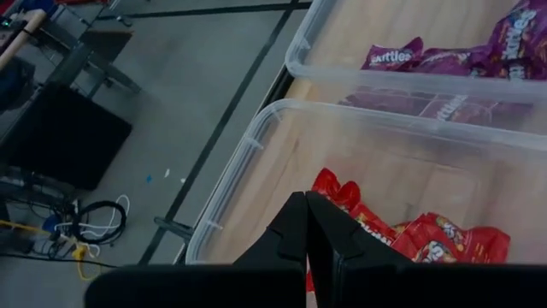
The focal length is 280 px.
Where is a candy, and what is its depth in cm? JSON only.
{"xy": [386, 59], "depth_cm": 35.5}
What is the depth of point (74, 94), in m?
1.90
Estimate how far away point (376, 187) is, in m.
0.33
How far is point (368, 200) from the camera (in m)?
0.33
